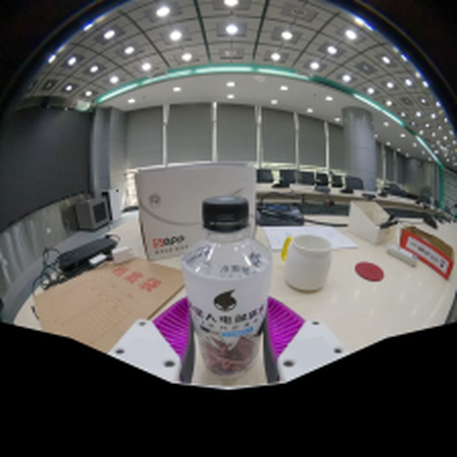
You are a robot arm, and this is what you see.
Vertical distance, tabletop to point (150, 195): 6in.
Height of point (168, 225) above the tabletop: 3in.
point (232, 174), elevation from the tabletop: 8in.
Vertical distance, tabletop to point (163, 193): 6in.
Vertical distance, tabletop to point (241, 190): 6in.
